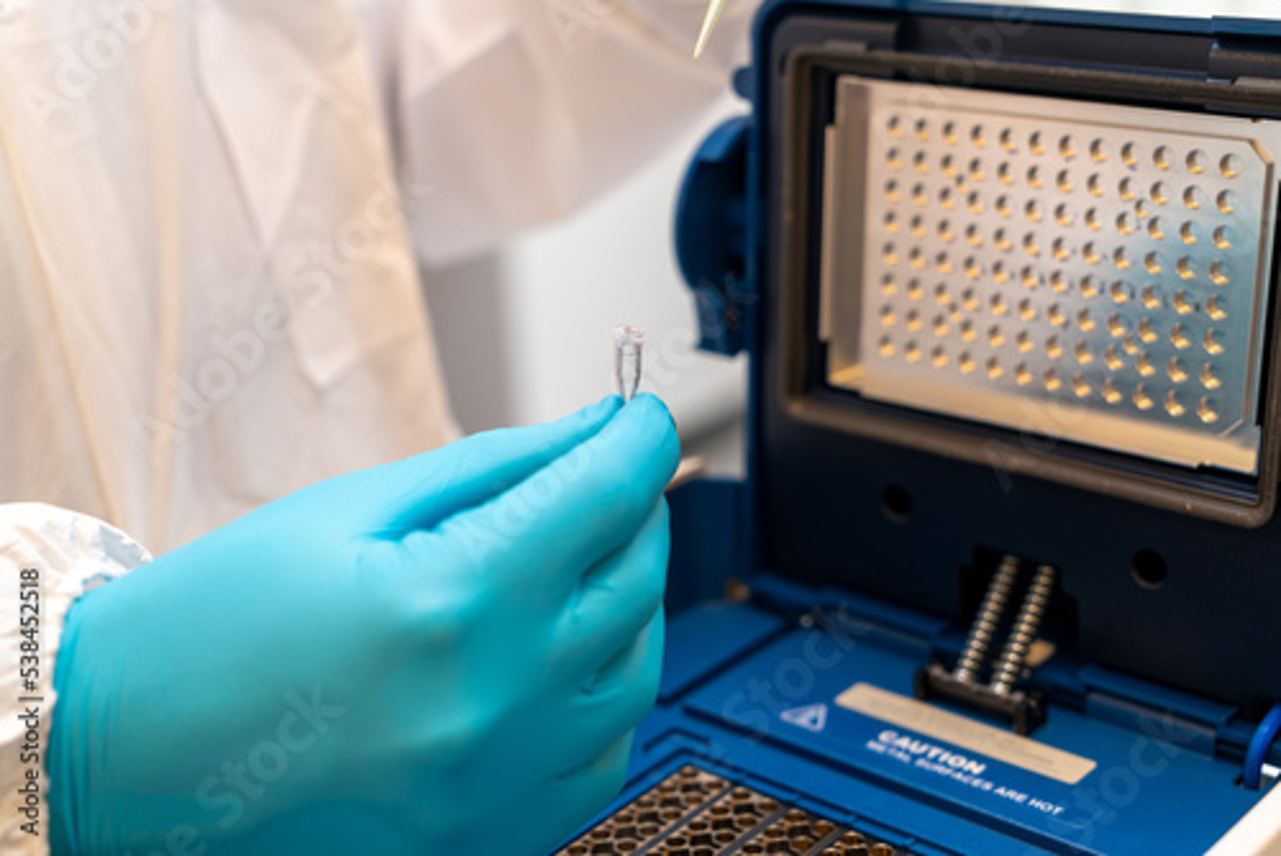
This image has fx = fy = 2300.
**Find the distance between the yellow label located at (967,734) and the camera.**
Roughly 59.5 cm.

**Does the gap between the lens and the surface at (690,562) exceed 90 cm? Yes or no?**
No.

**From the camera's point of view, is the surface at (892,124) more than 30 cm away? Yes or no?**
Yes.

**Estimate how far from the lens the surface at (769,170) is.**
Roughly 64.5 cm.

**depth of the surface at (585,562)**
Roughly 51.4 cm.

